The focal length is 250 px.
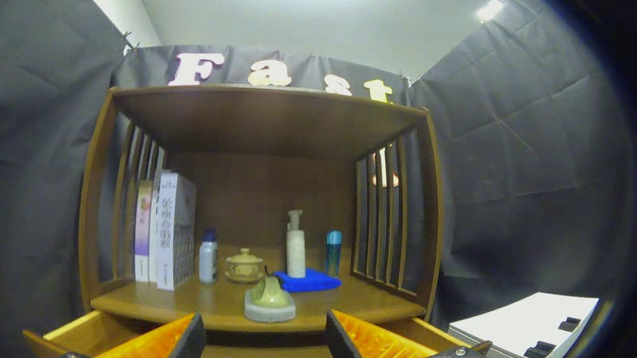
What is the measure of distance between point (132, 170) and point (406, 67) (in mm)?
2095

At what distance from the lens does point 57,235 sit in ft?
1.693

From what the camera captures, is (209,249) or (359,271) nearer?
(209,249)

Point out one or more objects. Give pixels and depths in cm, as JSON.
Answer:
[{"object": "blue cloth", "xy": [311, 281], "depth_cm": 48.7}, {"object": "small lidded pot", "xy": [245, 266], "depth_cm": 48.9}]

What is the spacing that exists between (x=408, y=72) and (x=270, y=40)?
110.9 centimetres

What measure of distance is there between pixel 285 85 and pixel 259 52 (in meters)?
0.407

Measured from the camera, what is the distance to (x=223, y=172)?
0.653 metres

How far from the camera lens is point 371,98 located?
1.498 m

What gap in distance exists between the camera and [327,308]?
0.371m

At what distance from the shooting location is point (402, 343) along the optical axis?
0.092 meters

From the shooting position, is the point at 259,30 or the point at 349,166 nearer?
the point at 349,166

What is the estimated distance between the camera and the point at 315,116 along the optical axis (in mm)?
451

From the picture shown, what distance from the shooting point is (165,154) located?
0.590 m

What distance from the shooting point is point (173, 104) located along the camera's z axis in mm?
363

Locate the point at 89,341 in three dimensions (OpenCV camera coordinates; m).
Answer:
(-0.292, 0.244, 0.159)

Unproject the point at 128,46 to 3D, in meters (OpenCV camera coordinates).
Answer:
(-1.198, -1.141, 1.149)

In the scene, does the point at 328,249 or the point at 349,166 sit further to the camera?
the point at 349,166

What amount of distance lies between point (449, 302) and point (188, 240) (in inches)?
45.53
